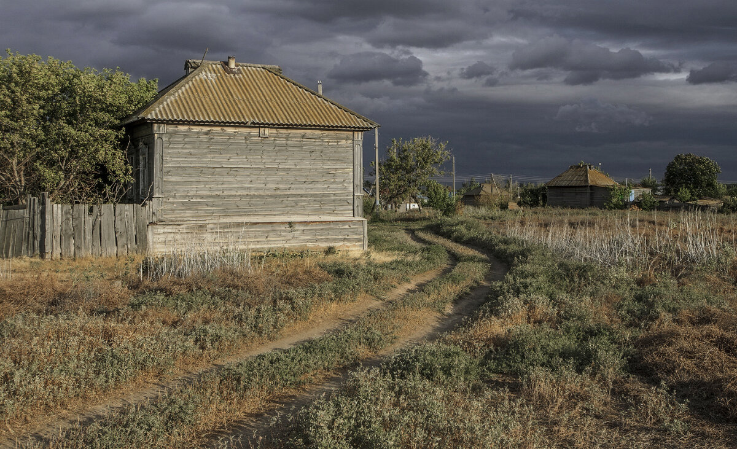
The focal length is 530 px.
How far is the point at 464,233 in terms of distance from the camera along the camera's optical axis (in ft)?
78.6

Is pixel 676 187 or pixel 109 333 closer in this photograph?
pixel 109 333

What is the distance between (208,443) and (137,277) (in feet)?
23.9

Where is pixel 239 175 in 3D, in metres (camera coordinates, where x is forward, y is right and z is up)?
(16.48, -3.99, 1.50)

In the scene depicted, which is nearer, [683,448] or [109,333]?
[683,448]

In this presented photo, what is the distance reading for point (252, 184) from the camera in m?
16.7

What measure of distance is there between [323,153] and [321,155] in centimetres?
9

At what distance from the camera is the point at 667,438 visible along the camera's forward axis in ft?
16.6

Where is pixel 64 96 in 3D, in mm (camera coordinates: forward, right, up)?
(17125, -9748, 4120)

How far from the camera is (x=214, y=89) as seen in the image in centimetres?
1731

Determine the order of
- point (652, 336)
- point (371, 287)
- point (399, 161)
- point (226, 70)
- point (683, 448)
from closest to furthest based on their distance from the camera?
point (683, 448), point (652, 336), point (371, 287), point (226, 70), point (399, 161)

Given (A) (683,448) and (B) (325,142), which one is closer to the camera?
(A) (683,448)

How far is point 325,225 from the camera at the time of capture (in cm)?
1752

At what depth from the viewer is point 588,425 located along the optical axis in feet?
17.3

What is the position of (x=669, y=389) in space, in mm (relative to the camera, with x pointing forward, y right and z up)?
(6270, 3540, -1941)

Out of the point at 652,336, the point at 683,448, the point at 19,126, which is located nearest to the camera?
the point at 683,448

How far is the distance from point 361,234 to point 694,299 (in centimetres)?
1052

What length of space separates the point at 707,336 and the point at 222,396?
636cm

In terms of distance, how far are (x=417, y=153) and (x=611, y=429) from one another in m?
38.2

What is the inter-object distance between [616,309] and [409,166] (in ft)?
111

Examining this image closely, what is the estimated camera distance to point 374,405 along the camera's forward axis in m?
5.39

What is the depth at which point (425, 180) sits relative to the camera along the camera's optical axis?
4266cm

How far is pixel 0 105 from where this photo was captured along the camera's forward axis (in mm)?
15680
